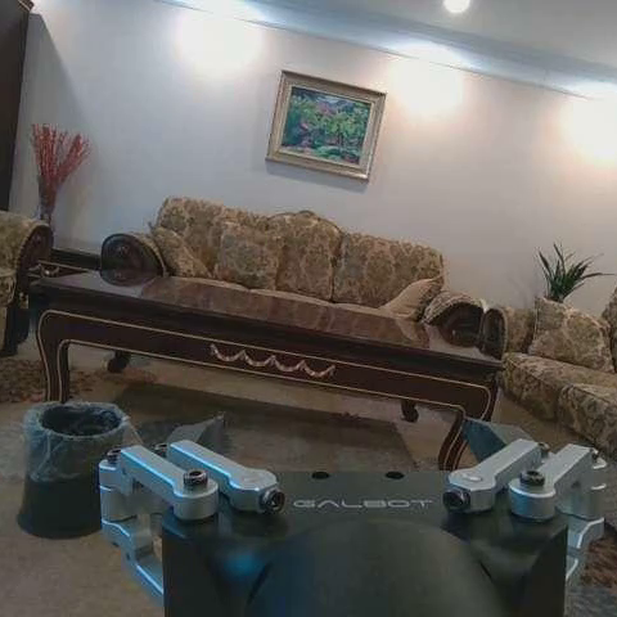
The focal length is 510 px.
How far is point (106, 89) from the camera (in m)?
3.641
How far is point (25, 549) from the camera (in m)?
1.153
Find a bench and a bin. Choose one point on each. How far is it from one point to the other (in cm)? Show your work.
Bench: pixel (262, 332), depth: about 181.7 cm
Bin: pixel (70, 462), depth: about 118.3 cm
Offset in the image plane: about 47.7 cm
Depth offset = 181.7 - 118.3 = 63.4 cm
Total distance = sqrt(offset in the image plane^2 + depth offset^2) = sqrt(47.7^2 + 63.4^2) = 79.3 cm
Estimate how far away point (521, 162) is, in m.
3.877
